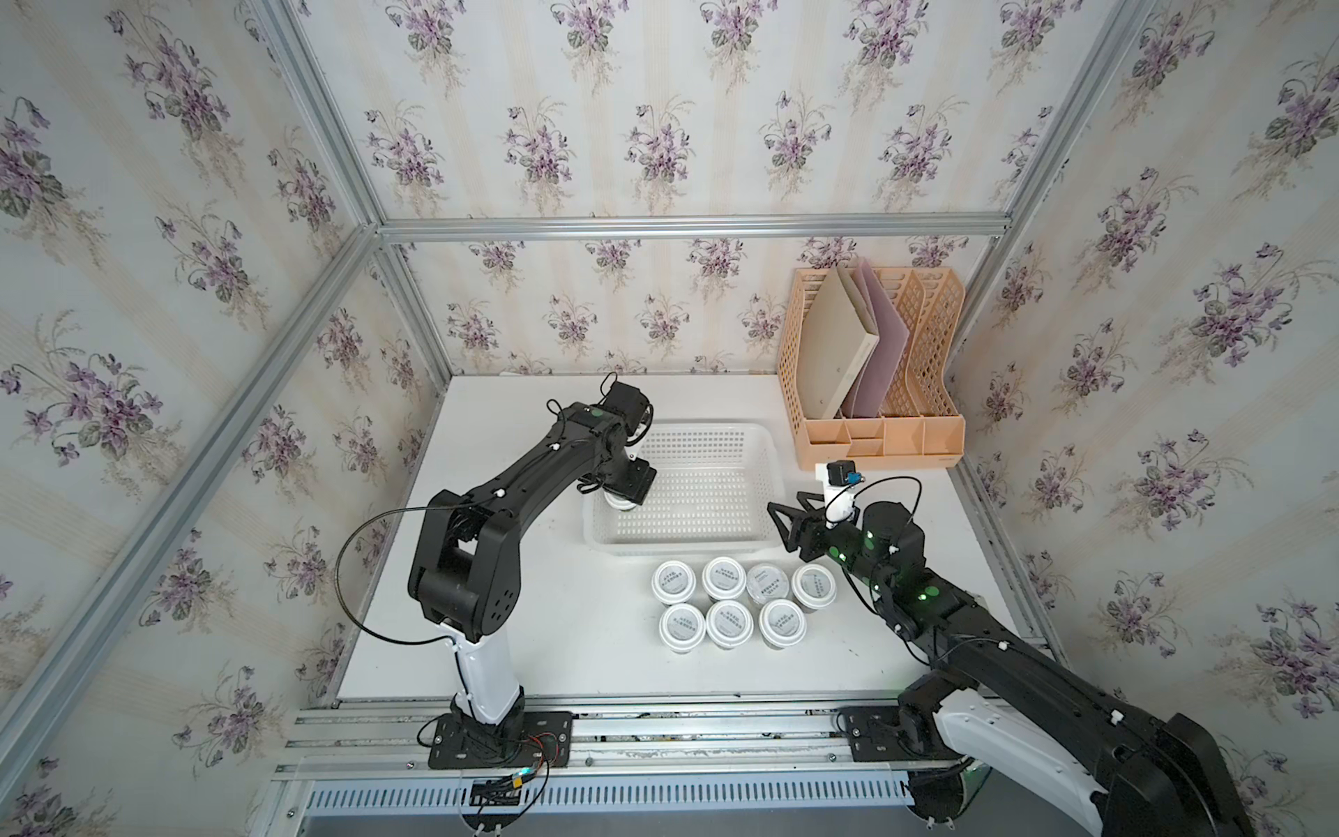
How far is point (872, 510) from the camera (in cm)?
63.4
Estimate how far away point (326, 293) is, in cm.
79.9
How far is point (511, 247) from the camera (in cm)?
103.0
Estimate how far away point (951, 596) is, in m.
0.60
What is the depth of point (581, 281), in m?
1.09
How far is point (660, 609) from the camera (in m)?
0.81
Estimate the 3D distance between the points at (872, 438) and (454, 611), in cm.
84.6
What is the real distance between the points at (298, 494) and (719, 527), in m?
0.70
